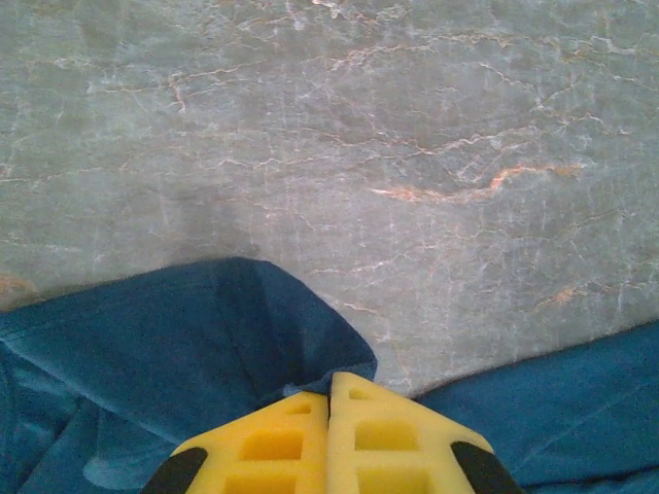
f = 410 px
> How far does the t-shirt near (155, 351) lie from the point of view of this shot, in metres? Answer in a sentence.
The range from the camera to the t-shirt near (155, 351) is 0.222 metres.
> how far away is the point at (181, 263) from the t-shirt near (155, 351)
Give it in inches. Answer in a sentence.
The direct distance between the t-shirt near (155, 351) and the point at (181, 263) works out to 2.0 inches.
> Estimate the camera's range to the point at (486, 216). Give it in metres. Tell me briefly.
The point at (486, 216) is at a depth of 0.296 metres.
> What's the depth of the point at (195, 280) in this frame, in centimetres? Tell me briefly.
The depth of the point at (195, 280) is 23.6 centimetres.
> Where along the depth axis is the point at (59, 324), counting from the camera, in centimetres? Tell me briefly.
The point at (59, 324) sits 20.8 centimetres from the camera.
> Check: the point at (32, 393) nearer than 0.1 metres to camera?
No
